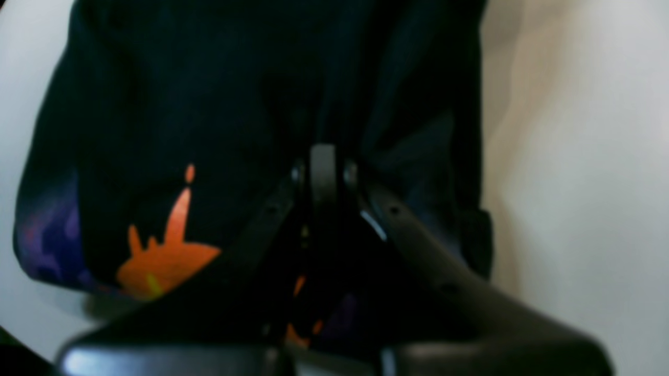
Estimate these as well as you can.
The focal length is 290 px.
1. The surface at (314, 79) is how far from the camera? Tell me briefly.
Estimated at 14.2 centimetres.
2. How far is the surface at (531, 117) from where the picture was taken? Tell me briefly.
Roughly 13.5 centimetres.
3. What is the distance between the surface at (314, 79) and the surface at (484, 177), measured point to point? Answer in a sentence.
My estimate is 9.3 centimetres.
4. Give the depth of the surface at (484, 177) relative to the camera. Answer in a sentence.
The camera is 13.2 centimetres from the surface at (484, 177).
5. How far does the camera sit from the surface at (533, 213)? Answer in a sentence.
It's 12.6 centimetres away.
6. Distance, the surface at (132, 160) to the surface at (49, 34)? Tell me briefly.
About 18.6 centimetres, straight-line.
